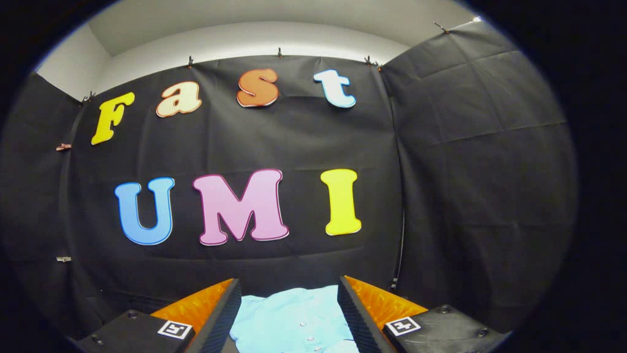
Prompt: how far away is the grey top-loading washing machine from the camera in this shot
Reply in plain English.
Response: I can't spot any grey top-loading washing machine.

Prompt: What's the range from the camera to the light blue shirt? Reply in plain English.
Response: Roughly 0.208 m from the viewpoint.

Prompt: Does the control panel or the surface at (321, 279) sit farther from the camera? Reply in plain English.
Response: I don't see any control panel in this image.

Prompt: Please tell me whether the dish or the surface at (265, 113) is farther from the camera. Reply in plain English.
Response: The camera can't see the dish from here.

